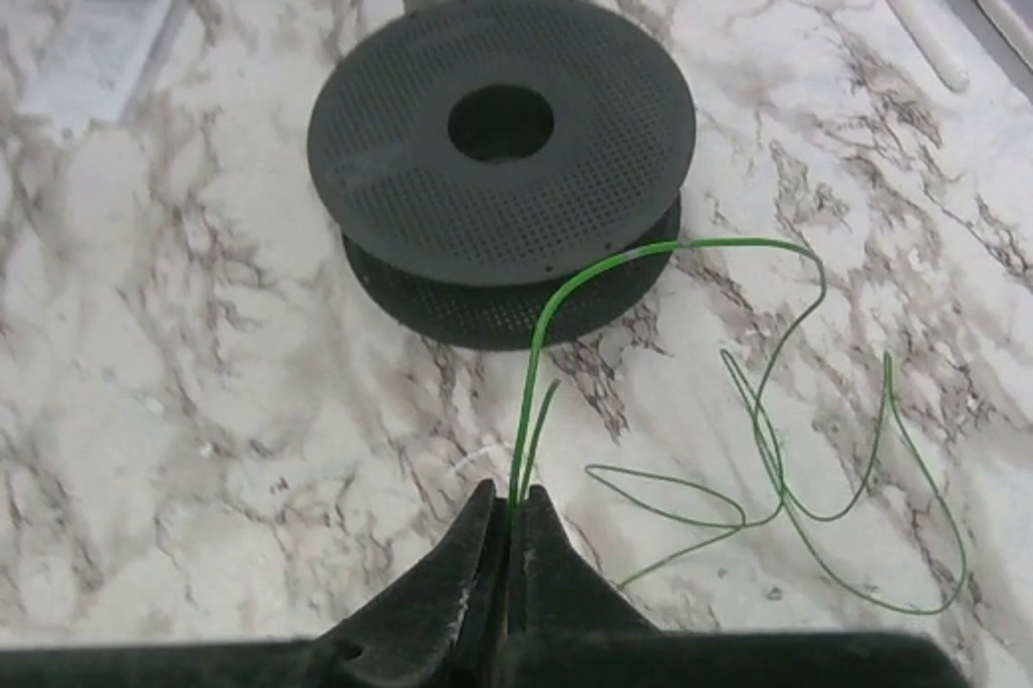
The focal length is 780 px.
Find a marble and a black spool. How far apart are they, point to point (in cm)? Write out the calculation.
Marble: pixel (177, 437), depth ≈ 40.2 cm
Black spool: pixel (502, 137), depth ≈ 42.9 cm
Gap in the image plane ≈ 23.5 cm
Depth gap = 42.9 - 40.2 = 2.7 cm
Distance = sqrt(gap in the image plane^2 + depth gap^2) = sqrt(23.5^2 + 2.7^2) = 23.7 cm
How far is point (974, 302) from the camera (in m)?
0.423
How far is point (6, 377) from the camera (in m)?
0.420
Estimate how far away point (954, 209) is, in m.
0.450
